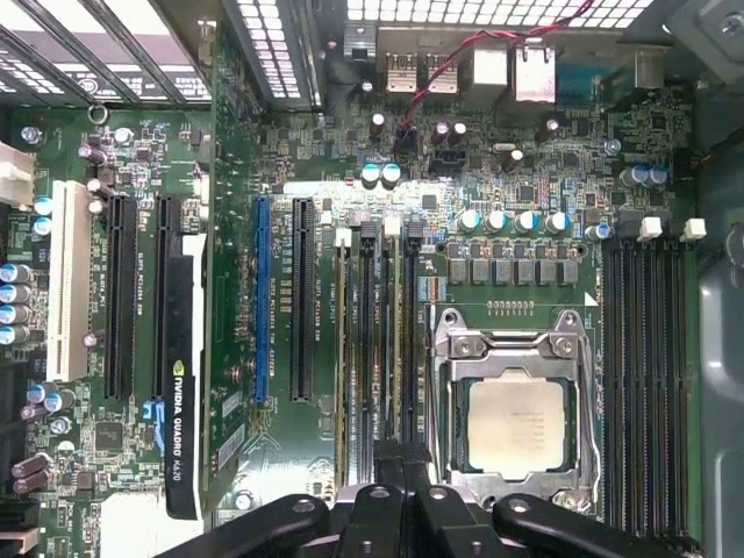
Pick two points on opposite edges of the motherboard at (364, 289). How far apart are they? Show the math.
Physical size ~ 30.9 cm
Endpoints: (28, 300), (695, 280)
Size in the image = sqrt((695 - 28)**2 + (300 - 280)**2) = 667 px
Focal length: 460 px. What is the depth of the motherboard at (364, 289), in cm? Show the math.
Distance from the camera = focal length * physical size / size in the image = 460 * 30.9 / 667 = 21.3 cm
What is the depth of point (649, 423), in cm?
21.1
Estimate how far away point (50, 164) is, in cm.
20.9
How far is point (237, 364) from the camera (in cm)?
16.7
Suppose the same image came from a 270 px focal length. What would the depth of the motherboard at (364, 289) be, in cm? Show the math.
Distance from the camera = focal length * physical size / size in the image = 270 * 30.9 / 667 = 12.5 cm
